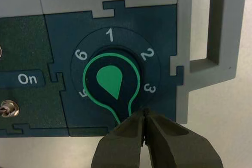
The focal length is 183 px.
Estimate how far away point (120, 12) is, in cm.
13.4
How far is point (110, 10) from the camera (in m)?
0.134
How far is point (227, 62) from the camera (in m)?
0.142
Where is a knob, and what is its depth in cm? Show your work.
Position in the image: (102, 81)
Edge pixels: (90, 59), (135, 98)
Apparent size = sqrt((135 - 90)^2 + (98 - 59)^2) = 60 px
Physical size ≈ 4.2 cm
Distance from the camera = focal length * physical size / apparent size = 183 * 4.2 / 60 = 12.8 cm
